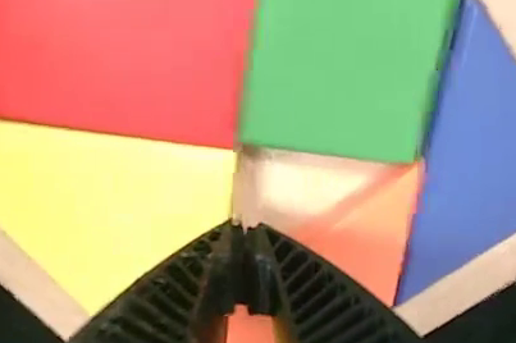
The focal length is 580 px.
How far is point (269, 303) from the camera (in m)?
0.117
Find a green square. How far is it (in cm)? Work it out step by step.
Position in the image: (346, 59)
Endpoints: (253, 48), (437, 74)
Span in the image = sqrt((437 - 253)^2 + (74 - 48)^2) = 186 px
True span ≈ 3.7 cm
Distance from the camera = focal length * true span / span in the image = 580 * 3.7 / 186 = 11.5 cm
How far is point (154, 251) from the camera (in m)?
0.130
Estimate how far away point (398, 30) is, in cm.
11.2
